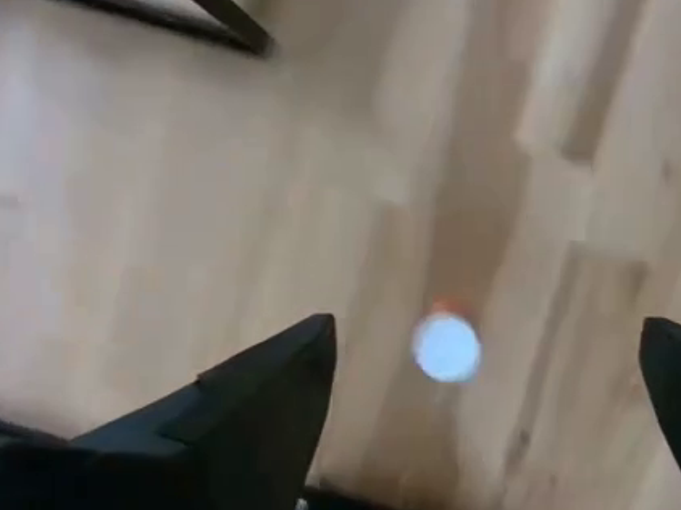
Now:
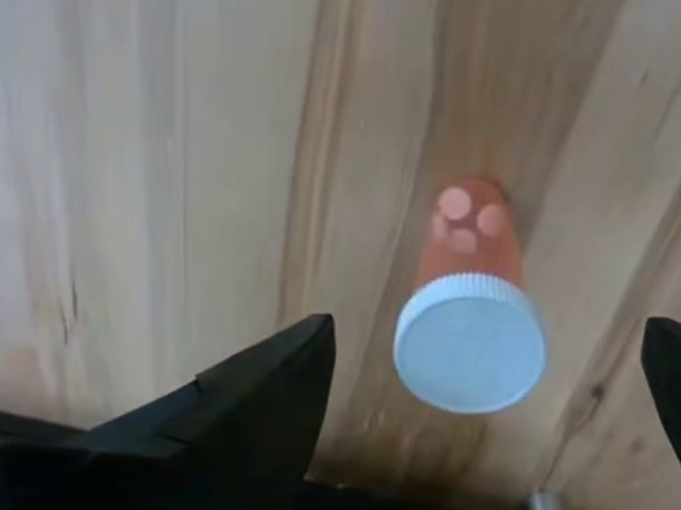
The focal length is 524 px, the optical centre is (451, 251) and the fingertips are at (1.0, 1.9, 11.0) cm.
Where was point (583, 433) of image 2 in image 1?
[519, 471]
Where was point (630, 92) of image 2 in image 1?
[523, 259]
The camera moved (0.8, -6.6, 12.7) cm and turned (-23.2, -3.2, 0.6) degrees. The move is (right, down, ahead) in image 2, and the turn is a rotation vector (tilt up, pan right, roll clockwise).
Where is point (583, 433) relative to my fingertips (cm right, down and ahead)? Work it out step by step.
Match in image 1: (519, 471)
Lens distortion: small
Without the rotation = (519, 471) rotated by (23.2, 3.2, -0.6) degrees = (544, 247)
Parallax in y = 247 - 433 = -186 px
Pixels from centre = 247 - 251 = -4 px
Depth = (focal length * move down - pixels from centre * move ahead) / parallax = (524 * (-6.6) - (-4) * 12.7) / (-186) = (-3458.4 - (-50.8)) / (-186) = -3407.6 / (-186) = 18.3 cm
Right of the camera = (x - centre x) * depth / focal length = (583 - 451) * 18.3 / 524 = 4.6 cm
Down from the camera = (y - centre y) * depth / focal length = (433 - 251) * 18.3 / 524 = 6.4 cm
From the fingertips = (right, down, depth) - fingertips = (4.6, 6.4, 18.3) - (1.0, 1.9, 11.0) = (3.6, 4.5, 7.3) cm
Between the fingers? no
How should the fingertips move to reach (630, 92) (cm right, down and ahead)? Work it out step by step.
Match in image 1: (523, 259)
Lens distortion: small
Without the rotation = (523, 259) rotated by (23.2, 3.2, -0.6) degrees = (560, 34)
Parallax in x = 560 - 630 = -70 px
Pixels from centre = 560 - 451 = 109 px
Depth = (focal length * move right - pixels from centre * move ahead) / parallax = (524 * 0.8 - 109 * 12.7) / (-70) = (419.2 - 1384.3) / (-70) = -965.1 / (-70) = 13.8 cm
Right of the camera = (x - centre x) * depth / focal length = (630 - 451) * 13.8 / 524 = 4.7 cm
Down from the camera = (y - centre y) * depth / focal length = (92 - 251) * 13.8 / 524 = -4.2 cm
From the fingertips = (right, down, depth) - fingertips = (4.7, -4.2, 13.8) - (1.0, 1.9, 11.0) = (3.7, -6.1, 2.8) cm
Between the fingers? no
